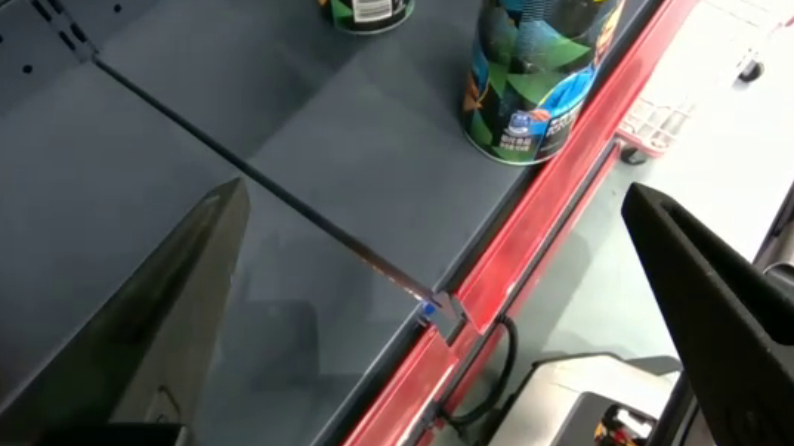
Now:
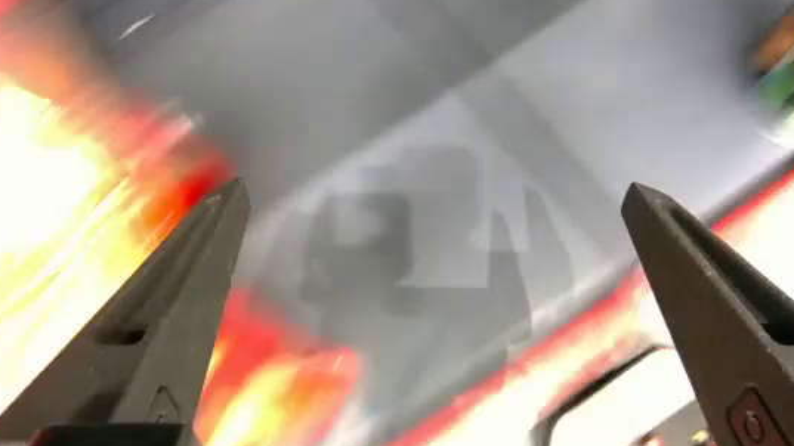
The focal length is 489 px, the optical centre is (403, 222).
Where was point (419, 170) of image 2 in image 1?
hidden
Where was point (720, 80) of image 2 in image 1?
[449, 134]
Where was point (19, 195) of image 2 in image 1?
out of view
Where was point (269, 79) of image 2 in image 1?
[1, 241]
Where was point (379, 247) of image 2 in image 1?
hidden
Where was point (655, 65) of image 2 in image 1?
[393, 134]
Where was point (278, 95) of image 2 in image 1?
[15, 256]
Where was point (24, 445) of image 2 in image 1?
on the gripper
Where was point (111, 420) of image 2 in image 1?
on the gripper
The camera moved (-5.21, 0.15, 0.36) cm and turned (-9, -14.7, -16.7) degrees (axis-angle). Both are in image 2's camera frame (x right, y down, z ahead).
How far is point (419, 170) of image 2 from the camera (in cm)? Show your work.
In image 1: hidden, so can't triangulate
Depth ~ 27.1 cm
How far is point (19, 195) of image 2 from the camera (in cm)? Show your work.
In image 1: out of view, so can't triangulate
Depth ~ 18.2 cm
